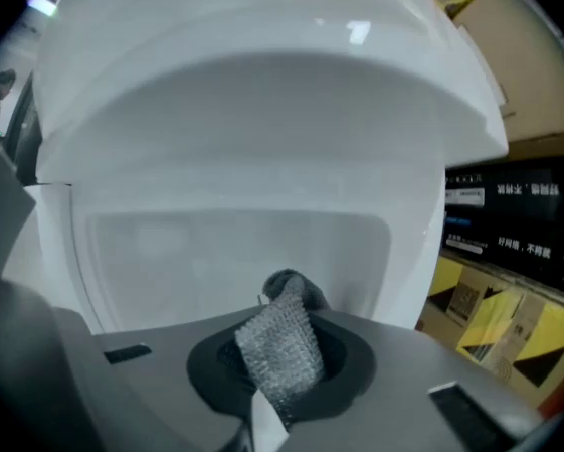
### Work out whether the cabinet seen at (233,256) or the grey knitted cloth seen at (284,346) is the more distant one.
The cabinet.

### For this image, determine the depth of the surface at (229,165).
23.3 centimetres.

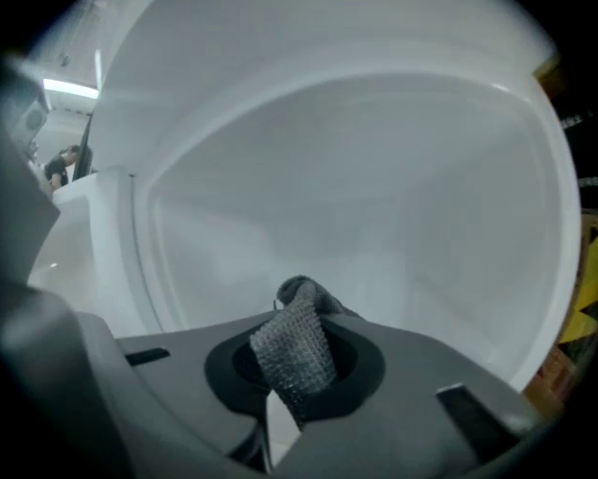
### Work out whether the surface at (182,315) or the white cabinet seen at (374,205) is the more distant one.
The surface at (182,315).

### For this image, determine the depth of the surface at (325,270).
21.0 centimetres.

